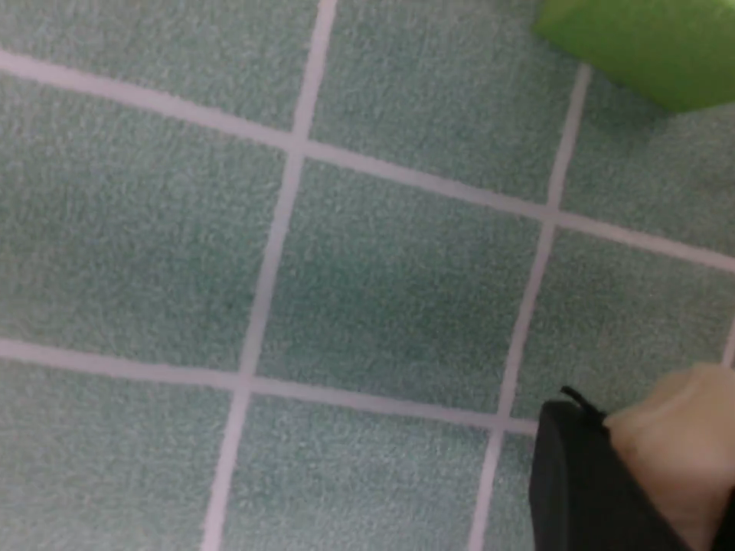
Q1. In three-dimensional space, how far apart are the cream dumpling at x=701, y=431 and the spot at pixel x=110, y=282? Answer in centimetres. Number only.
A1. 9

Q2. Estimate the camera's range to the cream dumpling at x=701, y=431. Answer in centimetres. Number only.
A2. 10

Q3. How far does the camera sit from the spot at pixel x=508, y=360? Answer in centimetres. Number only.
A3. 13

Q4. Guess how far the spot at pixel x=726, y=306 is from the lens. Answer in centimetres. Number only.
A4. 14

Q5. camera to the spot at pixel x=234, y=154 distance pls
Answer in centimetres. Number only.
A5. 11

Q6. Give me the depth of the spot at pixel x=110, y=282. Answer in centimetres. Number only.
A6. 10

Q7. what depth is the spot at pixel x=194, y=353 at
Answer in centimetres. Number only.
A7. 11

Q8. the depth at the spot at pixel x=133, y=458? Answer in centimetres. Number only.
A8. 11

